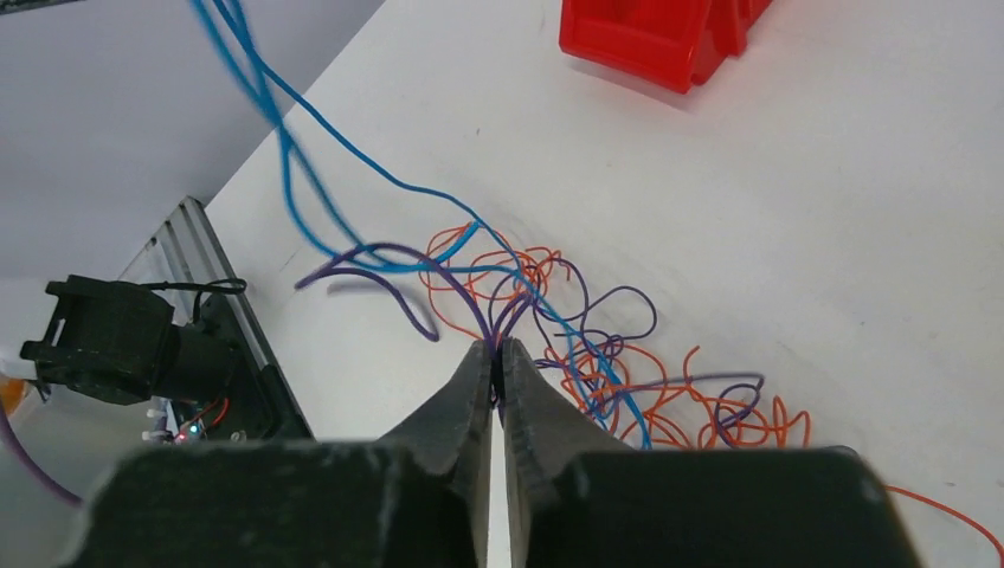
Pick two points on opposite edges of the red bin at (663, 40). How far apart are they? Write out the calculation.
Actual span ≈ 13.1 cm
Edge pixels: (560, 46), (745, 46)
Span in pixels = 745 − 560 = 185 px
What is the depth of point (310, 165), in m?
0.554
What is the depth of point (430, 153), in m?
0.466
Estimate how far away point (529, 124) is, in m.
0.419
